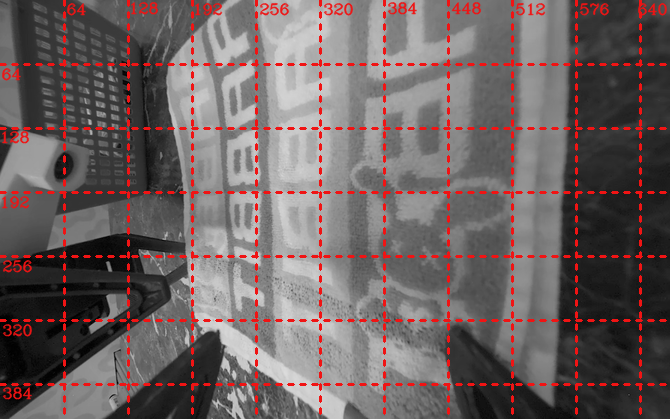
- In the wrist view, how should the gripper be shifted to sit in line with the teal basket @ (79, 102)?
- 279 mm left, 71 mm up
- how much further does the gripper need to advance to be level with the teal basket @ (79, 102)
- approximately 224 mm
